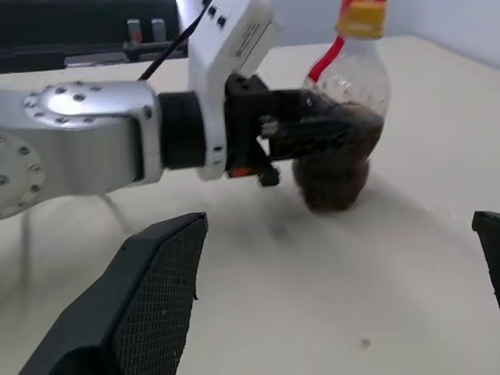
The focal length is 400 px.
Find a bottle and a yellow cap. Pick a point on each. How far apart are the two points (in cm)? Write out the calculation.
Bottle: at (349, 75), depth: about 26.7 cm
Yellow cap: at (362, 13), depth: about 24.6 cm
Gap in the image plane: about 3.3 cm
Depth gap = 26.7 - 24.6 = 2.1 cm
Total distance = sqrt(gap in the image plane^2 + depth gap^2) = sqrt(3.3^2 + 2.1^2) = 3.9 cm
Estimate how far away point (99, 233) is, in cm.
29.2
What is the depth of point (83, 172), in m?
0.218
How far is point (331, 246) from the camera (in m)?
0.293
